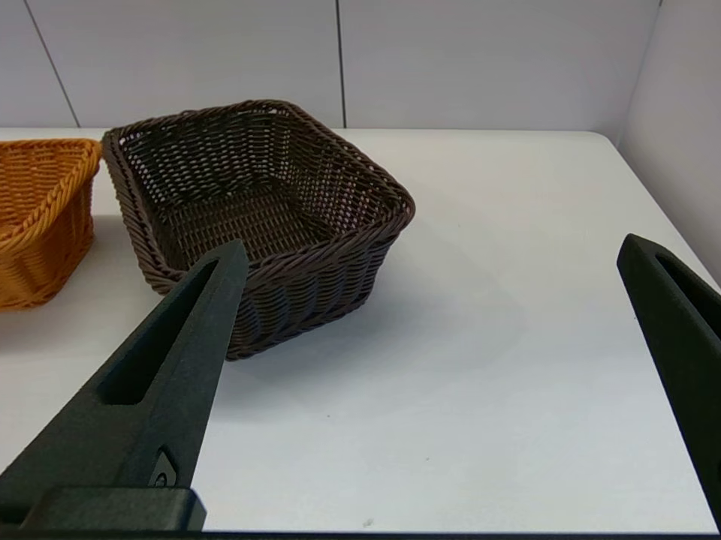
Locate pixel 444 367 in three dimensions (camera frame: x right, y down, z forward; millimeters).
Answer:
(65, 76, 373)

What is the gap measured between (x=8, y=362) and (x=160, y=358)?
389 mm

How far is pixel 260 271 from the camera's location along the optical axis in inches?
12.38

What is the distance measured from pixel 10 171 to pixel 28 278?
167 millimetres

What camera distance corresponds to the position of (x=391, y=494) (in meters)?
0.299

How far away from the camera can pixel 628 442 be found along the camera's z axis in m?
0.317

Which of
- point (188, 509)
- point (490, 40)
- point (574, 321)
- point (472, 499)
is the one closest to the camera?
point (188, 509)

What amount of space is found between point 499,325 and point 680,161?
1.152 feet

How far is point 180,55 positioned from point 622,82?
23.99 inches

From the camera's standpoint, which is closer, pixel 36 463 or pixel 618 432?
pixel 36 463

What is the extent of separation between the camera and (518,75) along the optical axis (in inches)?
25.73

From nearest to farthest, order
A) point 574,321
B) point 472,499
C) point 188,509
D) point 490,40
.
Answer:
point 188,509
point 472,499
point 574,321
point 490,40

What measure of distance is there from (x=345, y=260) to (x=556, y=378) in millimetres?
183

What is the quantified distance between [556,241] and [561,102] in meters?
0.288

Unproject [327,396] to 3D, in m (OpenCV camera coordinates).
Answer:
(-0.023, 0.093, 0.359)

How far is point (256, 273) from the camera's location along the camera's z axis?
0.313m

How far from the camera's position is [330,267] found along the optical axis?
1.133ft

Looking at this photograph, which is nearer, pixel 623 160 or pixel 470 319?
pixel 470 319

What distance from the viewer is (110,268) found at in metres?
0.481

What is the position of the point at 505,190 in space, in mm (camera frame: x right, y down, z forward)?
(175, -96, 572)

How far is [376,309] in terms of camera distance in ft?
1.395

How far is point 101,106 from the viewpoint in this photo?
0.732 meters

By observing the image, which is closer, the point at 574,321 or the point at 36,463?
the point at 36,463
